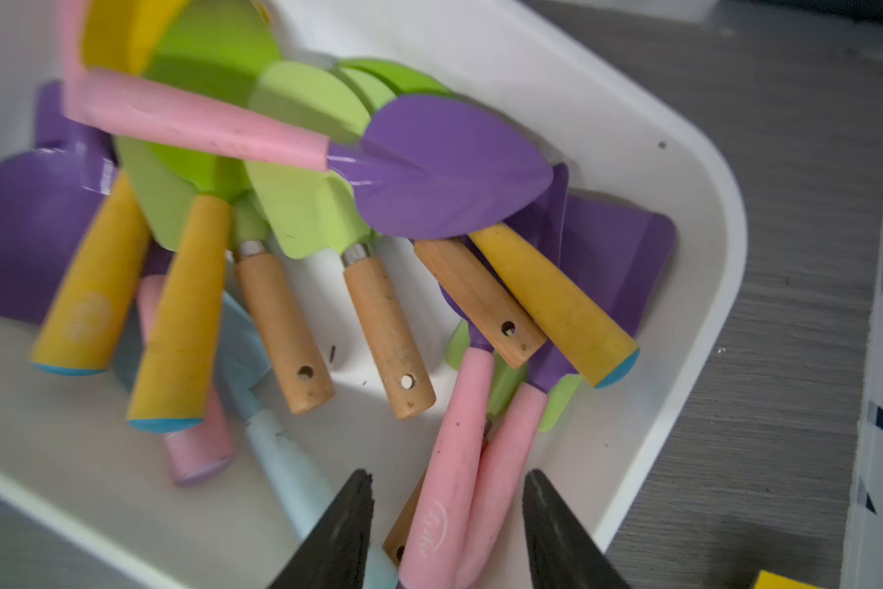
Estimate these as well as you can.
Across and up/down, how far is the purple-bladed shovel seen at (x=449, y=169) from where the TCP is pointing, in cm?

left 0.4 cm; up 6.9 cm

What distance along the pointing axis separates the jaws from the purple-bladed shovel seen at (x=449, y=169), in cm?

9.8 cm

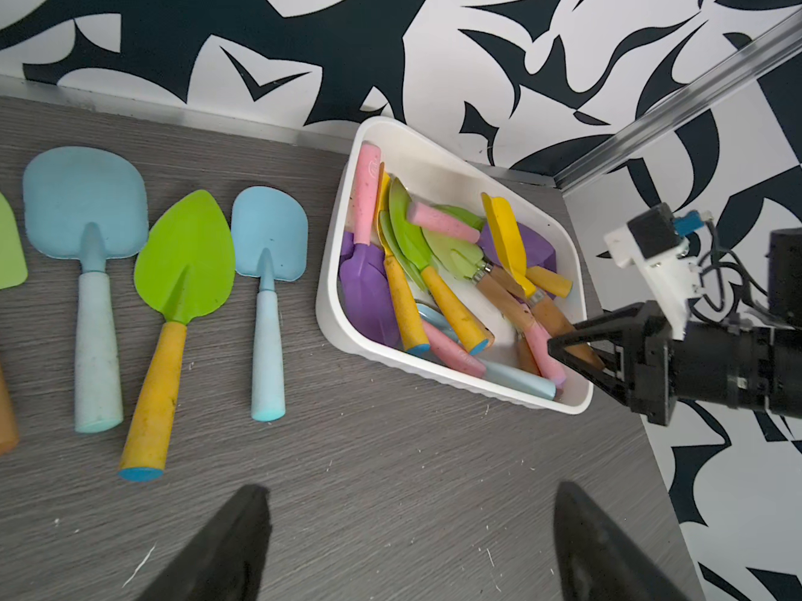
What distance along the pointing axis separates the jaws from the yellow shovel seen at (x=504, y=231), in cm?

36.6 cm

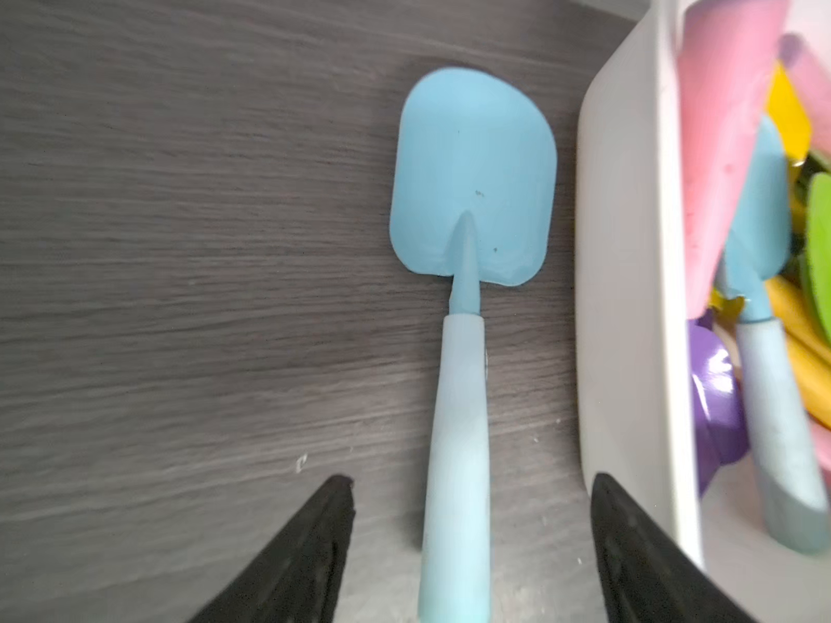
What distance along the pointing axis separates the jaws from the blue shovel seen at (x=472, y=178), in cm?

9.7 cm

